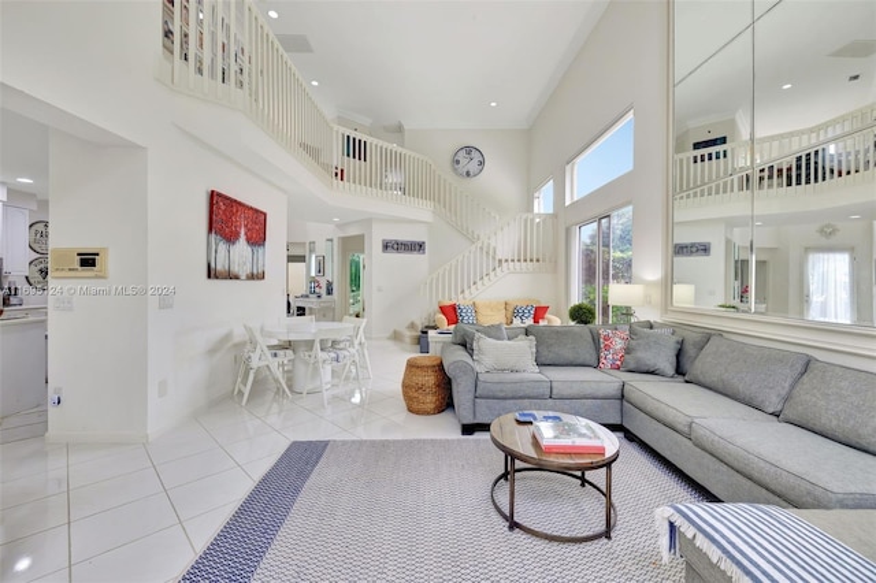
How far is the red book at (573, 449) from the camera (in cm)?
176.3
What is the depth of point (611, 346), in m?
3.30
